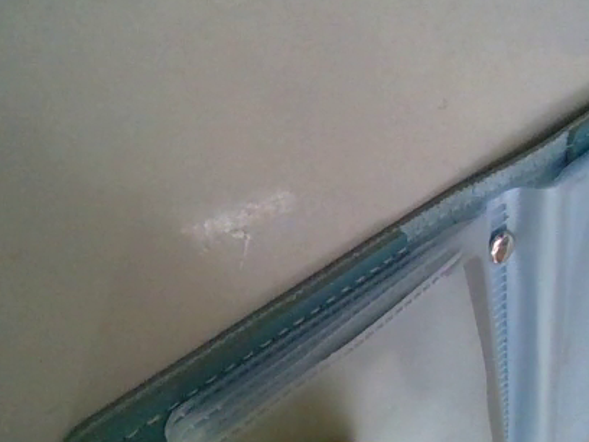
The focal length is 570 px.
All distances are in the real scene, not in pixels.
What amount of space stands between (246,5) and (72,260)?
3.3cm

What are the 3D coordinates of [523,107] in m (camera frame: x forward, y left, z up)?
(0.101, -0.041, 0.021)

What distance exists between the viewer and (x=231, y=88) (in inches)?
2.63

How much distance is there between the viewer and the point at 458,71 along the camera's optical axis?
3.46 inches

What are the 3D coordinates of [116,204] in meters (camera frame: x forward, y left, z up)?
(0.063, 0.019, 0.002)

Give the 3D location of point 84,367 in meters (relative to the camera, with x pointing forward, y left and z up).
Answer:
(0.067, 0.024, -0.017)

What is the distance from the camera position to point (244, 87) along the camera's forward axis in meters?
0.068

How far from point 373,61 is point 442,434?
0.073m

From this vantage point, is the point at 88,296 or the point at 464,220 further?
the point at 464,220

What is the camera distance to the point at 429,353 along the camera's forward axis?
0.097 metres

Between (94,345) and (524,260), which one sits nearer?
(94,345)

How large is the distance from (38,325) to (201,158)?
1.00 inches

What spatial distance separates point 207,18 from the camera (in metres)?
0.062

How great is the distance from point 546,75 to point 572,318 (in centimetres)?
5.7

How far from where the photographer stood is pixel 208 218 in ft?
0.231

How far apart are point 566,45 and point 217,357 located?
3.26 inches

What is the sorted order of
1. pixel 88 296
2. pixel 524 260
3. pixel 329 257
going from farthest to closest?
pixel 524 260, pixel 329 257, pixel 88 296

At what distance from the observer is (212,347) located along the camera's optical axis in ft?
0.249

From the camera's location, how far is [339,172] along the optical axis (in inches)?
3.17

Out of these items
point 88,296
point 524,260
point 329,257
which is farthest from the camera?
point 524,260

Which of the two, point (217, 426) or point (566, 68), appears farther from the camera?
point (566, 68)

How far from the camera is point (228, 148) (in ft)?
0.226
